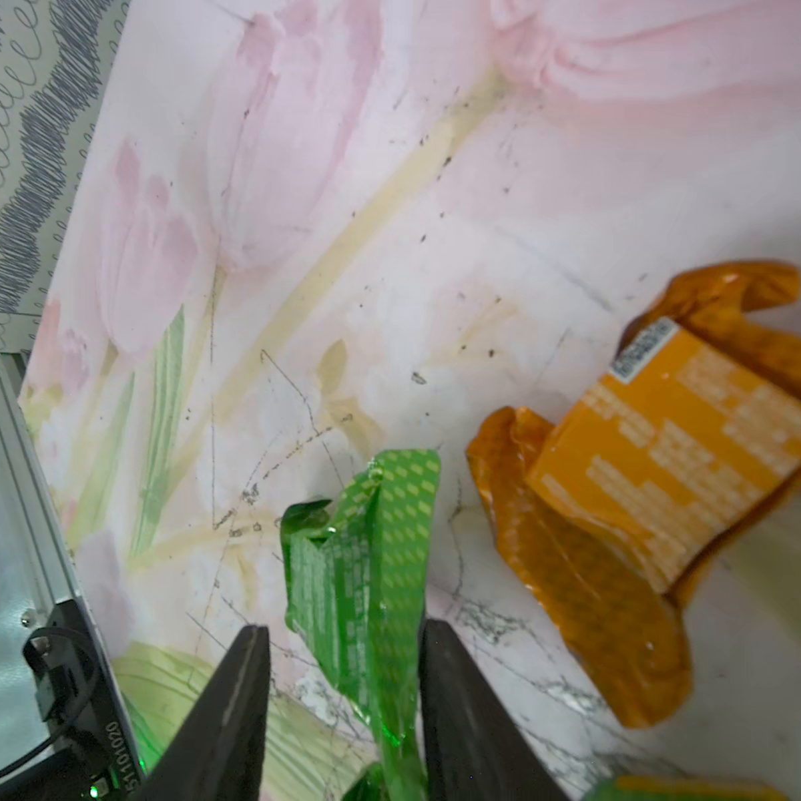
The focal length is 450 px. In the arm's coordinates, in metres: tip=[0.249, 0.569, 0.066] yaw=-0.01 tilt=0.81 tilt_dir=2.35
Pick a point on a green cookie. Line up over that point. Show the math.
Green cookie: pixel (364, 554)
Where the gripper would land: (436, 587)
Offset right in the picture ≈ -0.005 m
Offset up in the picture ≈ 0.015 m
Picture right, in the arm's axes = (cos(yaw), sin(yaw)) = (cos(-0.01), sin(-0.01)) = (1.000, -0.010)
Picture up, in the arm's axes = (-sin(yaw), cos(yaw)) = (0.010, 1.000)
Move = offset right × picture right + offset up × picture up = -0.005 × (1.000, -0.010) + 0.015 × (0.010, 1.000) = (-0.005, 0.015) m
Target = tip + move = (0.249, 0.569) + (-0.005, 0.015) = (0.244, 0.584) m
Distance to move = √((-0.005)² + 0.015²) = 0.016 m
Lined up to begin with (within 0.02 m)? 0.016 < 0.02, so yes
